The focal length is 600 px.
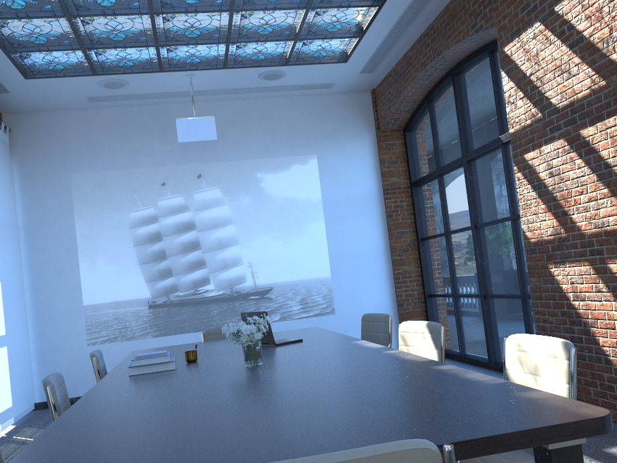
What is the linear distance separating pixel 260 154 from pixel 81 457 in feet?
23.3

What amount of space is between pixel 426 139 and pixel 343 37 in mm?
2155

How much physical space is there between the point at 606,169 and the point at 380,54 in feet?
13.3

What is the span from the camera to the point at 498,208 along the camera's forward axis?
6.68 meters

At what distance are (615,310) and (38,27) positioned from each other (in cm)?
565

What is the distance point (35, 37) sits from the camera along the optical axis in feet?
20.0

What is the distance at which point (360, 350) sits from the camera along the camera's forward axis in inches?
149

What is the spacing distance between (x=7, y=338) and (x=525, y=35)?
639 cm

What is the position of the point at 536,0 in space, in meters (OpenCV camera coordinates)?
(1.80, -1.82, 4.85)

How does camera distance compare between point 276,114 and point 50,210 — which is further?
point 276,114

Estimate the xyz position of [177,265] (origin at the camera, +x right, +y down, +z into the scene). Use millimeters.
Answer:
(-1824, 481, 8393)

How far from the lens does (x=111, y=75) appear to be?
7.30m

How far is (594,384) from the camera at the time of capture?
4.53 meters

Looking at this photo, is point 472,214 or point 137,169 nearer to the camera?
point 472,214

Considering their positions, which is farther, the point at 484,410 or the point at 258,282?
the point at 258,282

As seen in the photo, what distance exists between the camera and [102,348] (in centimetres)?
810

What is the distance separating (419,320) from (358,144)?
276 centimetres

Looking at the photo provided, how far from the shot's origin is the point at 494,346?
7055 millimetres

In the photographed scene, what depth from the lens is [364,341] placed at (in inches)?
168

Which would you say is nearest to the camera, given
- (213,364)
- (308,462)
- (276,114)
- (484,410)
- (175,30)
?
(308,462)

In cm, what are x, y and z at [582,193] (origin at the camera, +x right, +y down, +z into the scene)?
(203, -28, 449)

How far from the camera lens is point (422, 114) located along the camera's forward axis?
853cm

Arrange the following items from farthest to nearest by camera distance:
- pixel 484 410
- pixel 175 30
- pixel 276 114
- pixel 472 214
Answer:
1. pixel 276 114
2. pixel 472 214
3. pixel 175 30
4. pixel 484 410
